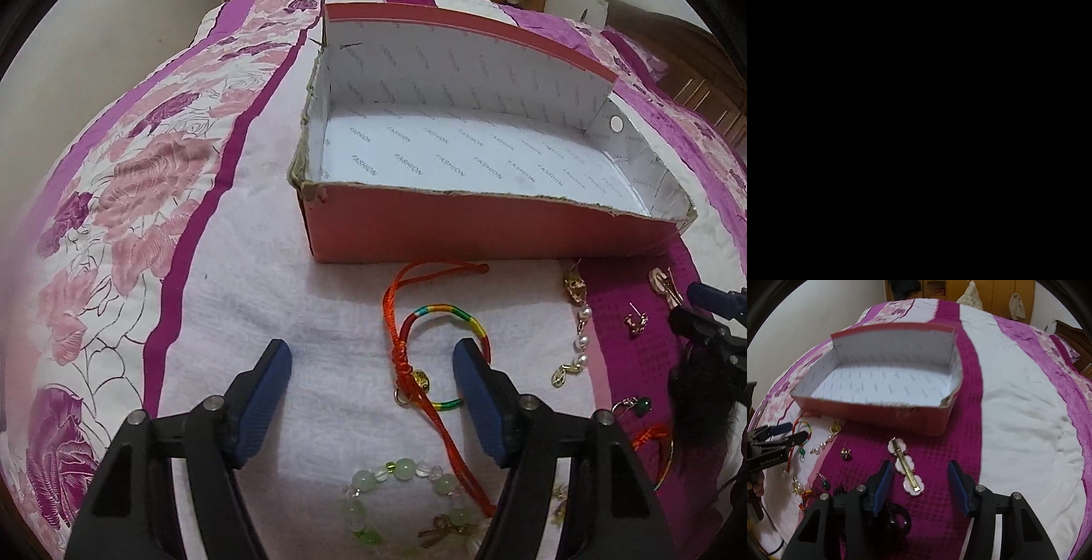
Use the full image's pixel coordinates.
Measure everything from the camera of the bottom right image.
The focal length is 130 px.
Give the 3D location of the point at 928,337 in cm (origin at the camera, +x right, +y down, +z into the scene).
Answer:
(1.5, -15.6, 18.5)

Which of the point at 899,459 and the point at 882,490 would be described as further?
the point at 899,459

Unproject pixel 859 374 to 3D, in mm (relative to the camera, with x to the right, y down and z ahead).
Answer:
(-116, -107, 222)

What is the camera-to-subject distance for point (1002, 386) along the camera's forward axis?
18.9 cm

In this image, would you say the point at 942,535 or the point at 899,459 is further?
the point at 899,459

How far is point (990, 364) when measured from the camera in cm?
23.7

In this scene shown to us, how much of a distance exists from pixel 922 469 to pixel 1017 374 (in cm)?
28.9

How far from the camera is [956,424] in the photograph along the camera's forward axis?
155mm

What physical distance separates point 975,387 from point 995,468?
0.127 m

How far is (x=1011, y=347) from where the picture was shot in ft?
1.137

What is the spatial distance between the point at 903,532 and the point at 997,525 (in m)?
0.090

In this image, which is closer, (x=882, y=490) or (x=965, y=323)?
(x=882, y=490)

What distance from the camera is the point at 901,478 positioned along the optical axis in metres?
0.121

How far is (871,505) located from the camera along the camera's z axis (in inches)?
2.56

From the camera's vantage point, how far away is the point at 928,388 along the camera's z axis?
0.192 meters

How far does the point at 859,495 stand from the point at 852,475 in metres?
0.065

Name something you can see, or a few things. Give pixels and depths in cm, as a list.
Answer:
- flower hair clip [906,467]: 12.2 cm
- red box [876,413]: 12.9 cm

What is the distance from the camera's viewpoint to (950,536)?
0.087 m
